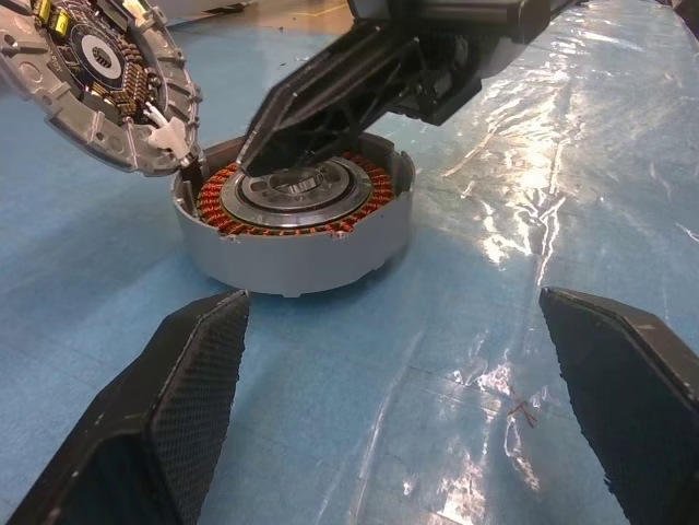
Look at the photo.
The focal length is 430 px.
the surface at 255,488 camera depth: 0.109 m
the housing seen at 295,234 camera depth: 0.146 m
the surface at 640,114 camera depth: 0.314 m
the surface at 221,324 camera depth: 0.086 m
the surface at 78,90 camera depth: 0.138 m
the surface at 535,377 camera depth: 0.135 m
